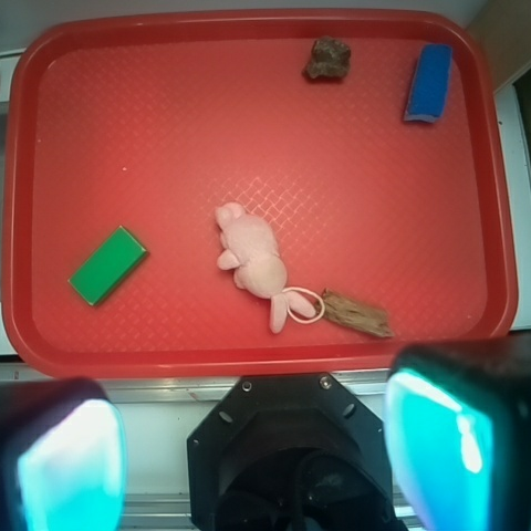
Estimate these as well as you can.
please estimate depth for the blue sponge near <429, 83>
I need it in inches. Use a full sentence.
Measured from the camera, the blue sponge near <429, 83> is 11.6 in away.

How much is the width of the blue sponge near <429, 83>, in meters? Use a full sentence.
The breadth of the blue sponge near <429, 83> is about 0.030 m.

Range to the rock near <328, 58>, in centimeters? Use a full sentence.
The depth of the rock near <328, 58> is 29.9 cm.

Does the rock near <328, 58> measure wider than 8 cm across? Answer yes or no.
No

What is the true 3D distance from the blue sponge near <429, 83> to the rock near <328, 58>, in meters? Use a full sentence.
From the blue sponge near <429, 83> to the rock near <328, 58> it is 0.088 m.

